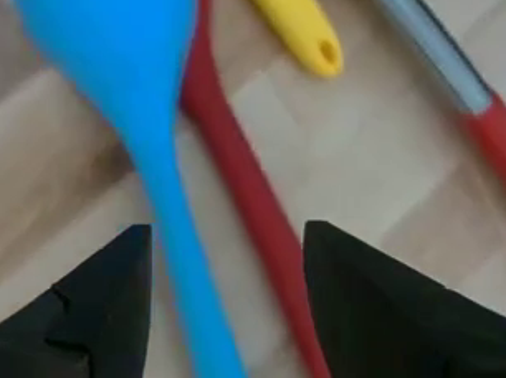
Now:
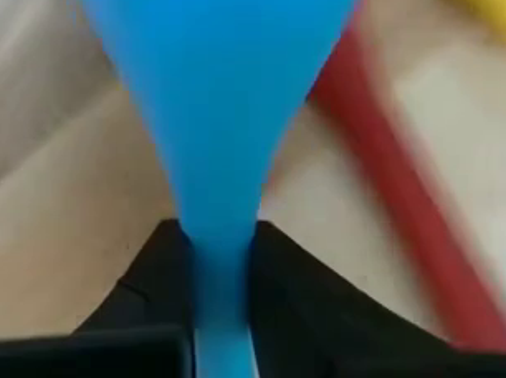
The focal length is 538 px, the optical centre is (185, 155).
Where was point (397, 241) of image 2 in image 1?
[233, 203]
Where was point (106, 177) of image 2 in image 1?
[24, 145]
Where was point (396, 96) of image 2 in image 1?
[233, 101]
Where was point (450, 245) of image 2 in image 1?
[265, 203]
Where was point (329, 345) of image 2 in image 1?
on the gripper
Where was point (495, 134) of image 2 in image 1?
[301, 131]
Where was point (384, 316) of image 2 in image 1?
on the gripper
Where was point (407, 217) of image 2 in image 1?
[237, 183]
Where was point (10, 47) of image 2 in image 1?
out of view
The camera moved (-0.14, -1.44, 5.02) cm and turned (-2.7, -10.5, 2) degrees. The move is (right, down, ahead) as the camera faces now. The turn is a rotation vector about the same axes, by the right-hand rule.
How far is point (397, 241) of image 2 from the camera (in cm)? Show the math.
Same point in image 1: (233, 203)
Lens distortion: small
With the camera's turn undone = (233, 203) rotated by (2.7, 10.5, -2) degrees = (336, 175)
Disparity in y = 175 - 241 = -66 px
Pixels from centre = 175 - 155 = 20 px
Depth = (focal length * move down - pixels from centre * move ahead) / disparity = (538 * (-1.44) - 20 * 5.02) / (-66) = (-774.72 - 100.4) / (-66) = -875.12 / (-66) = 13.3 cm
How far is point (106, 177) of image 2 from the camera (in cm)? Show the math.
Same point in image 1: (24, 145)
Lens distortion: small
With the camera's turn undone = (24, 145) rotated by (2.7, 10.5, -2) degrees = (126, 124)
Disparity in y = 124 - 177 = -53 px
Pixels from centre = 124 - 155 = -31 px
Depth = (focal length * move down - pixels from centre * move ahead) / disparity = (538 * (-1.44) - (-31) * 5.02) / (-53) = (-774.72 - (-155.62)) / (-53) = -619.1 / (-53) = 11.7 cm
